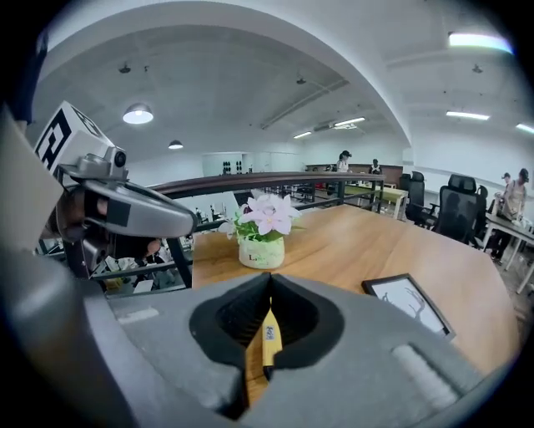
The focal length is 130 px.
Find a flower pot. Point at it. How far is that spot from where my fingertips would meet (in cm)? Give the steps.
Where the fingertips would meet: at (261, 270), depth ≈ 10.7 cm
Flower pot: at (256, 254), depth ≈ 30.2 cm
Forward = object depth − fingertip depth = 30.2 − 10.7 = 19.5 cm
Right of the fingertips ≈ -2.5 cm
Down from the fingertips ≈ 5.4 cm
Straight-line distance = √(forward² + right² + down²) = √(19.5² + (-2.5)² + 5.4²) = 20.4 cm
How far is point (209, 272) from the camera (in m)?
0.296
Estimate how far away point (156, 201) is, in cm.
9.0
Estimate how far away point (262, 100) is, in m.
3.329
